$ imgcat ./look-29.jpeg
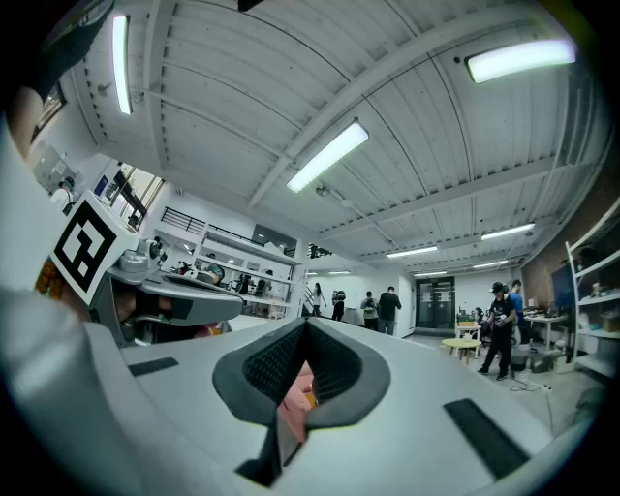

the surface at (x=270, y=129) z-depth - 149cm
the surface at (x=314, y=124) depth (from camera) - 119cm
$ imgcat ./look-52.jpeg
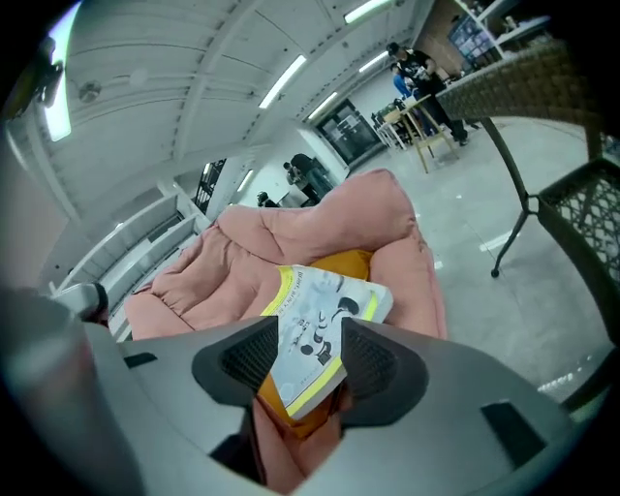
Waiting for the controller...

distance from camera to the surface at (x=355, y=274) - 28cm
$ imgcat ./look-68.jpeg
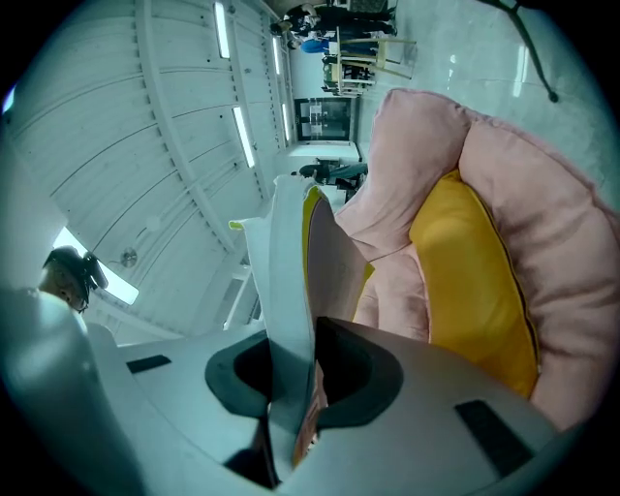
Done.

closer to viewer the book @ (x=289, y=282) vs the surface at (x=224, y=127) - the book @ (x=289, y=282)
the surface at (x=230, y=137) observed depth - 239cm
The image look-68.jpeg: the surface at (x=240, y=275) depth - 273cm
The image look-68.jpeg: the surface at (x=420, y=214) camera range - 24cm
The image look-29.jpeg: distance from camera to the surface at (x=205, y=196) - 263cm
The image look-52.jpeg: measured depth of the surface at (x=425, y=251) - 23cm
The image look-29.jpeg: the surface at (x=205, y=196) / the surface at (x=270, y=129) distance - 209cm
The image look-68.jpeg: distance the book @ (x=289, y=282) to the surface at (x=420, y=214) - 30cm
